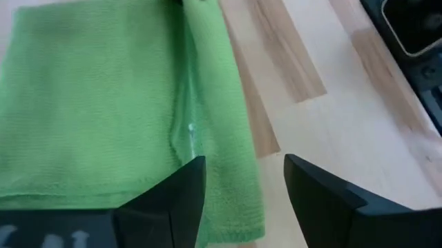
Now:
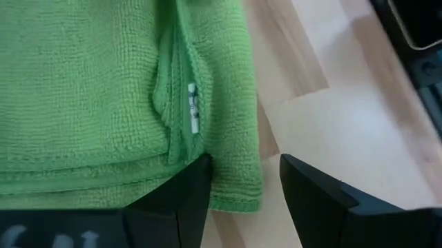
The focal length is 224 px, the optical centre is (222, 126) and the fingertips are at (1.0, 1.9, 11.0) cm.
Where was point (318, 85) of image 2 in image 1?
[317, 91]
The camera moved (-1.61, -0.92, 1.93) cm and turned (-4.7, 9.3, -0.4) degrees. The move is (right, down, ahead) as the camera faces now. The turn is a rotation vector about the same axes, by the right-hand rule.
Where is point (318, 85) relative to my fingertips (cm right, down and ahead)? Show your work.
In image 1: (317, 91)
Lens distortion: small
Without the rotation = (317, 91) rotated by (4.7, -9.3, 0.4) degrees = (278, 75)
Disparity in x = 278 - 318 = -40 px
Pixels from centre = 278 - 222 = 56 px
Depth = (focal length × move right - pixels from centre × move ahead) / disparity = (224 × (-1.61) - 56 × 1.93) / (-40) = (-360.64 - 108.08) / (-40) = -468.72 / (-40) = 11.7 cm
Right of the camera = (x - centre x) × depth / focal length = (318 - 222) × 11.7 / 224 = 5.0 cm
Down from the camera = (y - centre y) × depth / focal length = (85 - 126) × 11.7 / 224 = -2.1 cm
From the fingertips = (right, down, depth) - fingertips = (5.0, -2.1, 11.7) - (1.0, 1.9, 11.0) = (4.0, -4.0, 0.7) cm
Would the fingertips close on that exact spot? no
